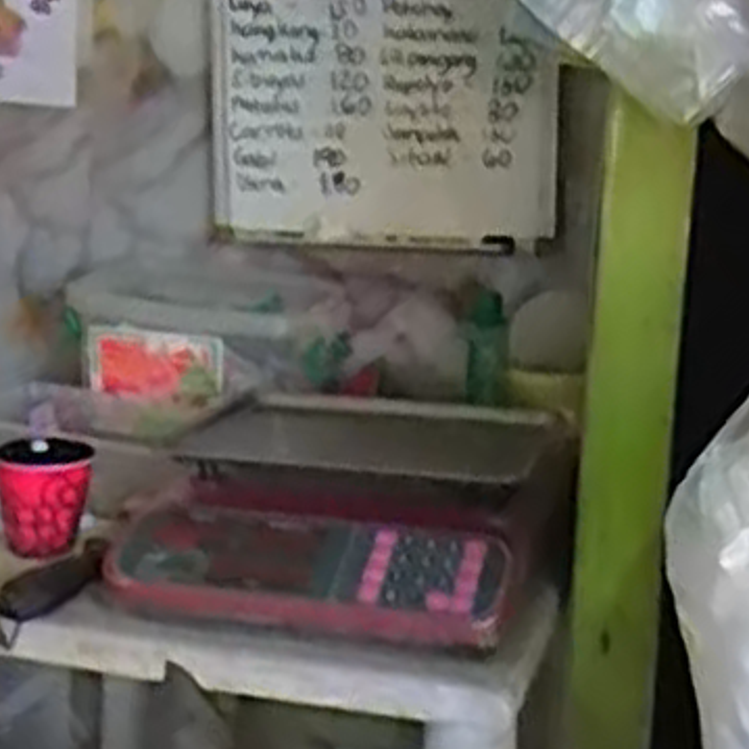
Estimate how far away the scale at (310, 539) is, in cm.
121.1
